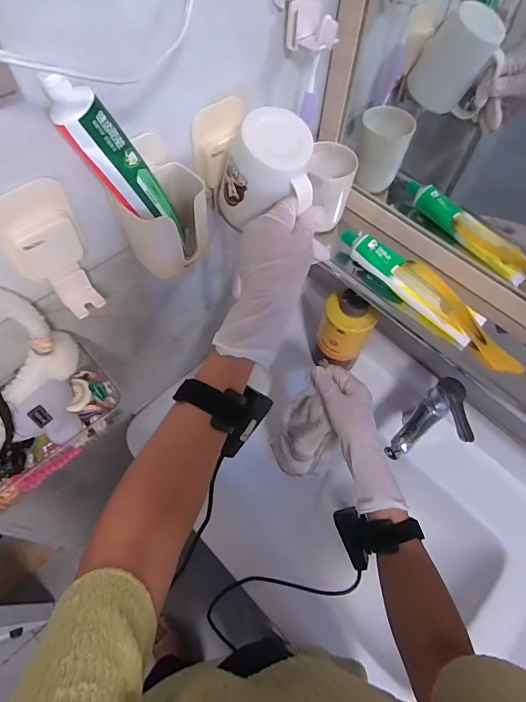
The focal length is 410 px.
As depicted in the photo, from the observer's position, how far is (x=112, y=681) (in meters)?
0.231

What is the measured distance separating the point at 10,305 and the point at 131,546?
24.1cm

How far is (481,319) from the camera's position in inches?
20.38

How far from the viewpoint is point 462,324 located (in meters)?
0.502

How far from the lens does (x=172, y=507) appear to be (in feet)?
1.096

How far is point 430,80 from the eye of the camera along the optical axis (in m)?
0.583

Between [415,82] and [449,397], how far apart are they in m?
0.461

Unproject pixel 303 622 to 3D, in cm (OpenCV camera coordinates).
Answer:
(5.8, 38.7, 59.0)

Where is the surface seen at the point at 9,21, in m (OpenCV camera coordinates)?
(-0.164, -0.213, 0.268)

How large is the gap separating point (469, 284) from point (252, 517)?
19.28 inches

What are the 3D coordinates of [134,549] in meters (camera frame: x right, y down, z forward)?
(-0.097, 0.149, 0.313)

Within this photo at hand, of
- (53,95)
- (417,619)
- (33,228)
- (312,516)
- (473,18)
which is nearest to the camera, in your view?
(53,95)

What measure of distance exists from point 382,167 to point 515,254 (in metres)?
0.218

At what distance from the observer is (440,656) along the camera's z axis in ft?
1.361

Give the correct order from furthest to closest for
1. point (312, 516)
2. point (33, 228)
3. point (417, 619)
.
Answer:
point (312, 516) > point (417, 619) > point (33, 228)

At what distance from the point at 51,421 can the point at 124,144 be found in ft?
0.971

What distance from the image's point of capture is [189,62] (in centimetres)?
37.7

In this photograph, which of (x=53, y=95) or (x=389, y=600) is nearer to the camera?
(x=53, y=95)

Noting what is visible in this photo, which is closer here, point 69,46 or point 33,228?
point 69,46

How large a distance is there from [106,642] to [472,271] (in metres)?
0.541

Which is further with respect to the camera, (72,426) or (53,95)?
(72,426)

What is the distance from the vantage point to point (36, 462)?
458 mm

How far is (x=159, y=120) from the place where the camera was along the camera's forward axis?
1.270 feet
